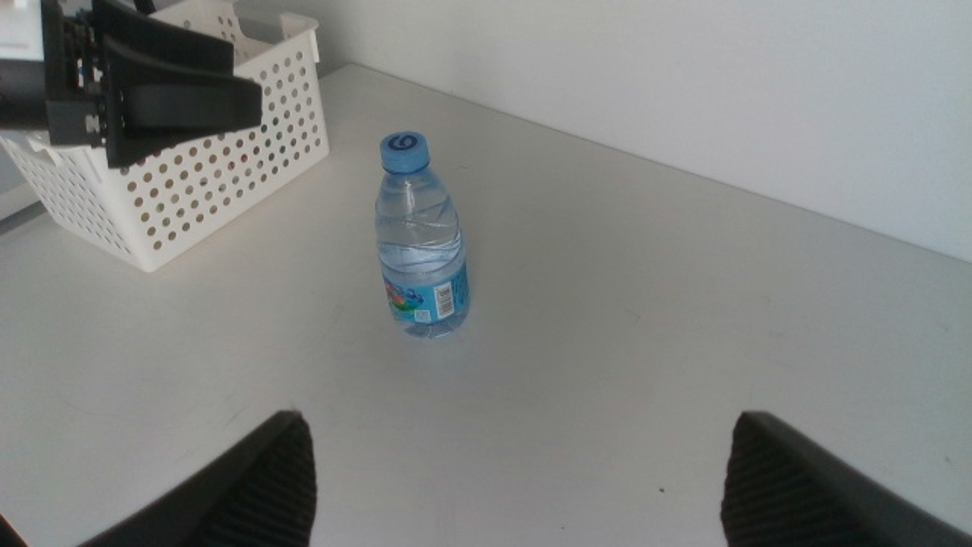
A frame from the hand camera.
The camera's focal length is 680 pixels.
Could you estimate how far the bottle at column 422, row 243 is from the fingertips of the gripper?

about 36.4 centimetres

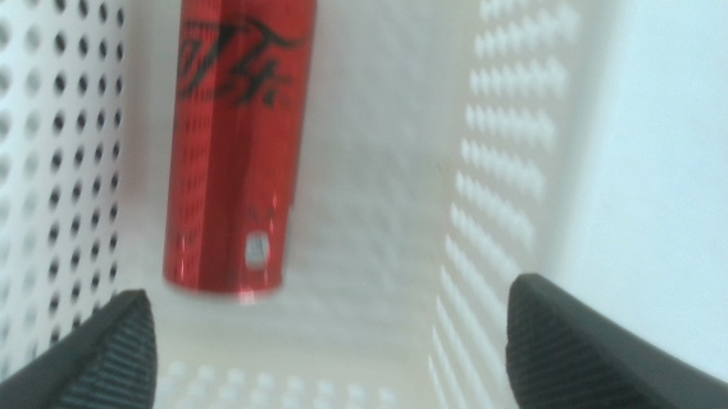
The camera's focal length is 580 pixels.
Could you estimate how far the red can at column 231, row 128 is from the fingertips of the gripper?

about 11.2 centimetres

